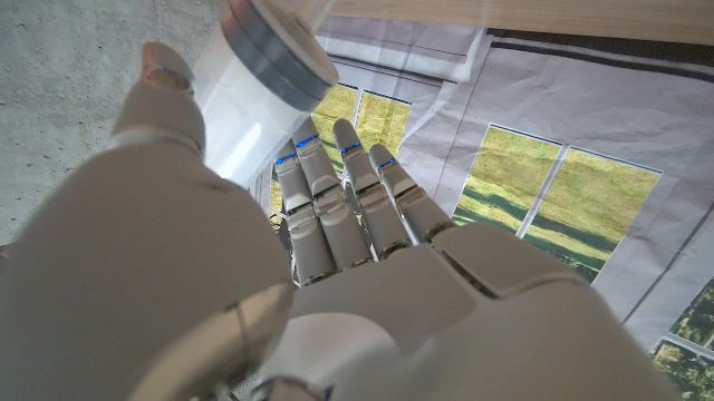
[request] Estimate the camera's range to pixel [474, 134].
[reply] Around 45.1 cm.
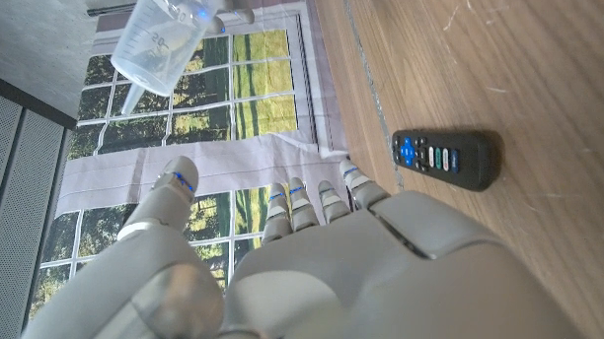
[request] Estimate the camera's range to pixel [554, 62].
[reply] Around 11.9 cm.
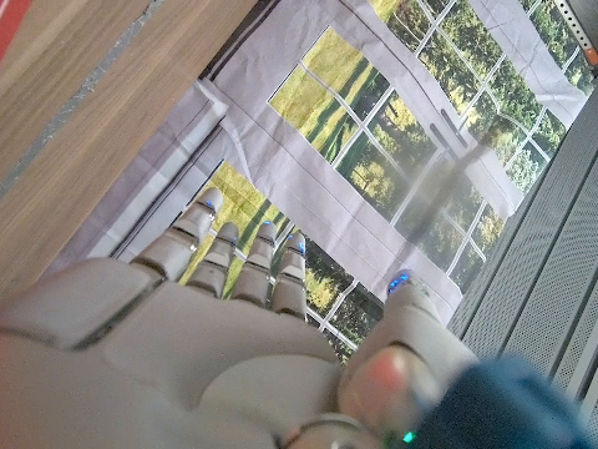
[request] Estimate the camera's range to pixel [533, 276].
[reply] Around 133.7 cm.
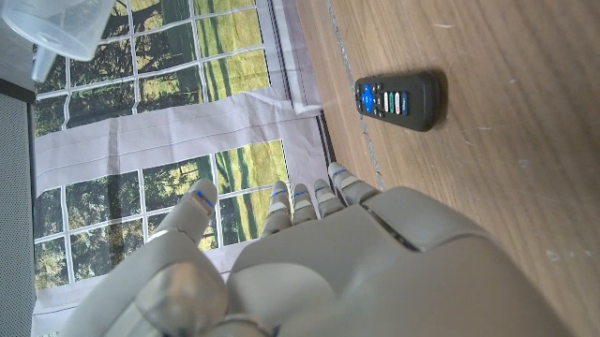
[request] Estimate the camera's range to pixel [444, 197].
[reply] Around 17.6 cm.
